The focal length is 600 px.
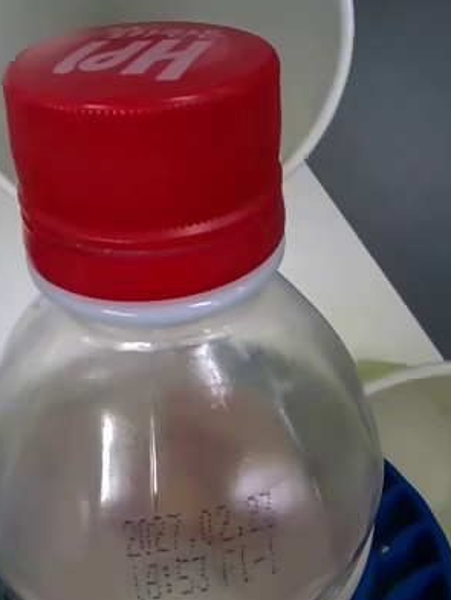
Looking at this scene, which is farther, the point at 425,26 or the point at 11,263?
the point at 425,26

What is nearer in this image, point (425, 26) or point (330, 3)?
point (330, 3)

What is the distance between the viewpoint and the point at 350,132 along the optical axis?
2.027 ft

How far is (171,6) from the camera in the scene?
0.425 m

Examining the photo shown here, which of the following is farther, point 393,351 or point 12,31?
point 393,351

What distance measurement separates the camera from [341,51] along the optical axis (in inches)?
11.22

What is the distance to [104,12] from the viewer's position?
41.1cm

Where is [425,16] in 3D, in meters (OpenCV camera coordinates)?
(0.215, -0.306, 0.640)

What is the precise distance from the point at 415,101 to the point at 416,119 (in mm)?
20

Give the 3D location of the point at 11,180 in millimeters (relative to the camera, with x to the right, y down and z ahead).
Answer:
(-107, -60, 291)

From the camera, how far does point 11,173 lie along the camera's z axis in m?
0.298

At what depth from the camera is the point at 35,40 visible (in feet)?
1.218

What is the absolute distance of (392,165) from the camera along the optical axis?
2.030ft

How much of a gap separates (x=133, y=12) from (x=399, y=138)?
0.319m

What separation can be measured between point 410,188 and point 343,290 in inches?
6.72

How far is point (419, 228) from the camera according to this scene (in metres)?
0.617

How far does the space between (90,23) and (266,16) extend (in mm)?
126
